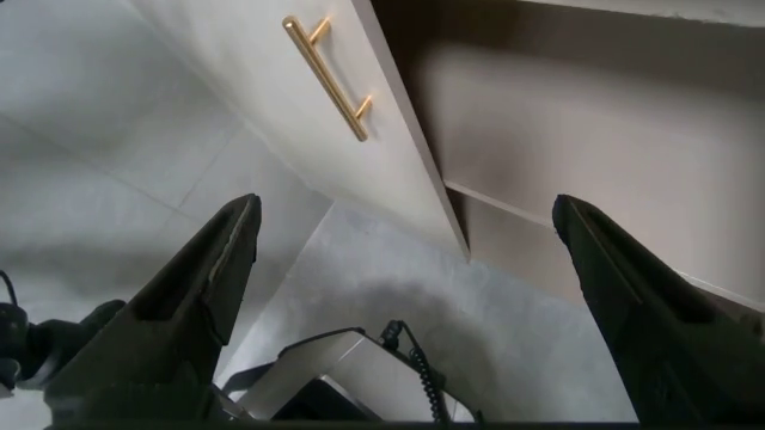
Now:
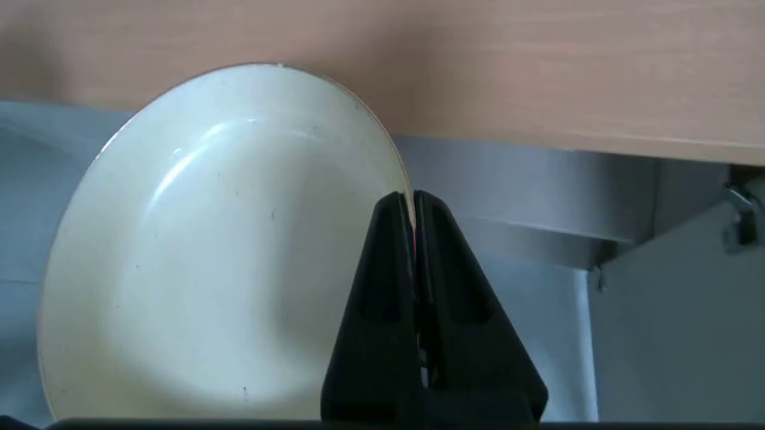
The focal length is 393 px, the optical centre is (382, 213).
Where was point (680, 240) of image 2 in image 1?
out of view
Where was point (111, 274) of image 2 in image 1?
out of view
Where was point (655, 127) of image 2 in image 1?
out of view
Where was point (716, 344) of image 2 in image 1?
out of view
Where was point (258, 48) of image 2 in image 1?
out of view
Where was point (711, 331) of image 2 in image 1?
out of view
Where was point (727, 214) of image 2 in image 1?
out of view
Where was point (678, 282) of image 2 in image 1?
out of view
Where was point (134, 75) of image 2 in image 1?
out of view
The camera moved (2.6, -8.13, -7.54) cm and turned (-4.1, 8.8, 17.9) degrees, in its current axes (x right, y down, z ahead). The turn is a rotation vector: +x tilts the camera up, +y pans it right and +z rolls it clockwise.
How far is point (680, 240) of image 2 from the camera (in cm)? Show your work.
Match in image 1: out of view, so can't triangulate
Estimated depth ≈ 36.0 cm
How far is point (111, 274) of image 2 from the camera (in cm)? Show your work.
Match in image 1: out of view, so can't triangulate
Estimated depth ≈ 17.6 cm
